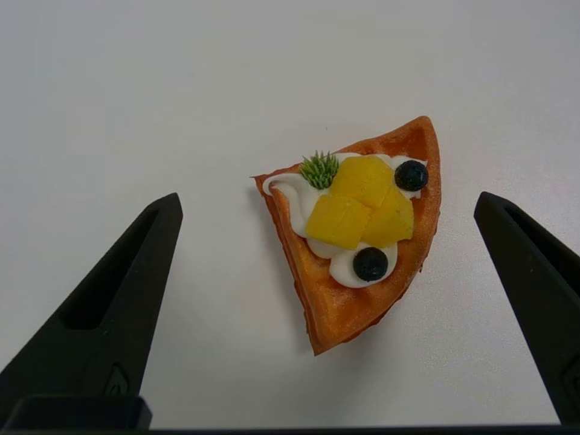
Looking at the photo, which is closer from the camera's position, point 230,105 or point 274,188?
point 274,188

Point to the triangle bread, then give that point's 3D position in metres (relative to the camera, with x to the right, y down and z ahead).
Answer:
(356,236), at (0.026, 0.007, 0.151)

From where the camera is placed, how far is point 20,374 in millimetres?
66

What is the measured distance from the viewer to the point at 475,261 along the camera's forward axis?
0.619ft

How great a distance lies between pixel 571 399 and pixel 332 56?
0.644 ft

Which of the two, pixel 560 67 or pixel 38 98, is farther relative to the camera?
pixel 38 98

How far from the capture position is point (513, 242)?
0.10 metres

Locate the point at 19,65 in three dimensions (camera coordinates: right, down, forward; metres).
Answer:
(-0.173, -0.097, 0.254)

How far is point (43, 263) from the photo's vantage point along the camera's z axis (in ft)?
0.74

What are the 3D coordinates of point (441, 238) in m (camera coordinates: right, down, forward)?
(0.077, 0.010, 0.193)

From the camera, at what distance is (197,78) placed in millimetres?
231

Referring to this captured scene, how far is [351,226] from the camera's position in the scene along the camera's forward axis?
0.15m

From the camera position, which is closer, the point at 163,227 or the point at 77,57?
the point at 163,227

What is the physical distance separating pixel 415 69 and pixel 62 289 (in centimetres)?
23.1

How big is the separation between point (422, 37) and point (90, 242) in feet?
0.72

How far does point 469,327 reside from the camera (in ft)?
0.60

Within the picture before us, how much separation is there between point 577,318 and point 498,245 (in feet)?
0.11

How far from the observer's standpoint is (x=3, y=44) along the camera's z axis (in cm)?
25.9
